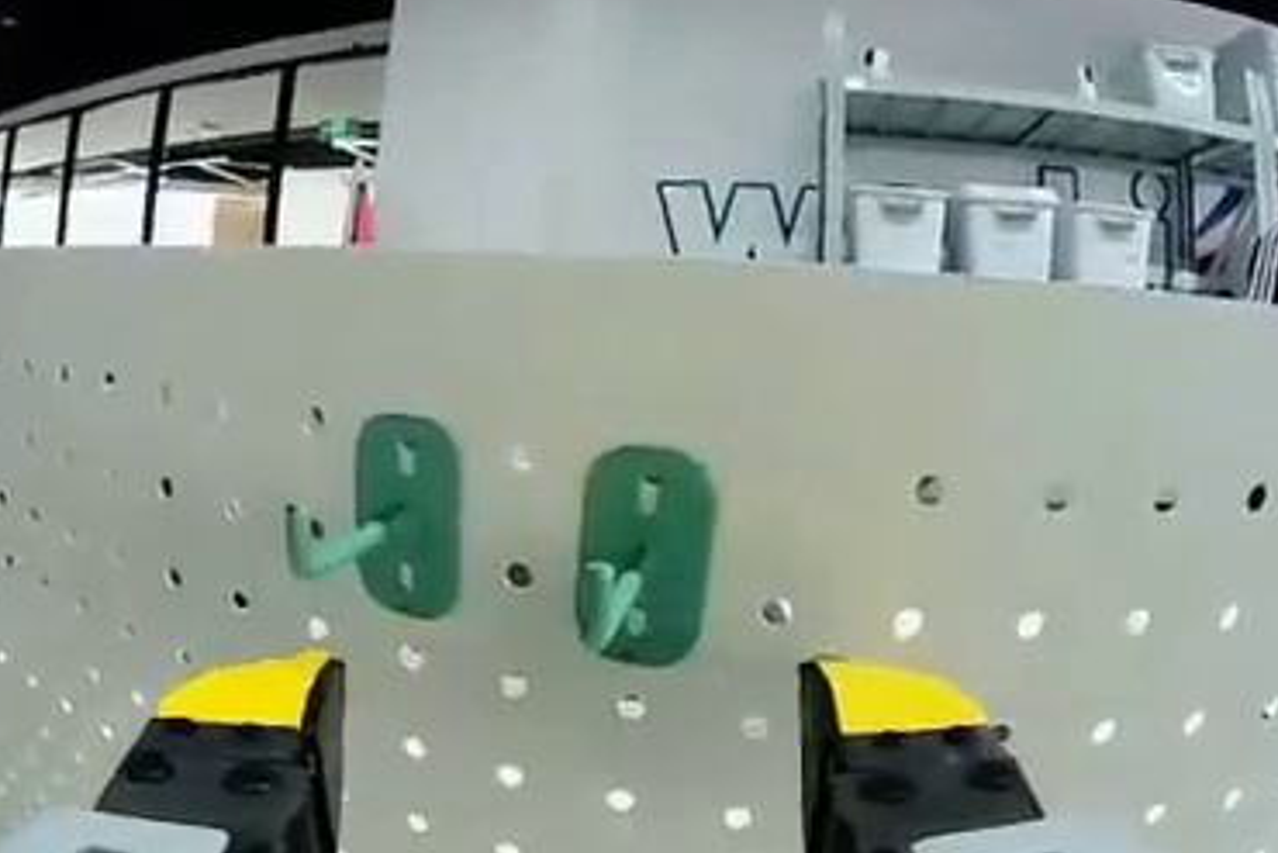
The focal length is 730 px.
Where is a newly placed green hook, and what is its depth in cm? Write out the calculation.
Pixel: (640, 554)
Opposite edges: (580, 549), (710, 562)
Apparent size = sqrt((710 - 580)^2 + (562 - 549)^2) = 131 px
True size ≈ 2.5 cm
Distance = focal length * true size / apparent size = 730 * 2.5 / 131 = 13.9 cm
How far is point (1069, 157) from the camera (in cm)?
209.4
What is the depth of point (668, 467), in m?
0.132
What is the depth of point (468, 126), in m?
2.705
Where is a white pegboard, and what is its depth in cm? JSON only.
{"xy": [1072, 616], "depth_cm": 10.8}
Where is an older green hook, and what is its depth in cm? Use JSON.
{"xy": [392, 512], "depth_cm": 15.0}
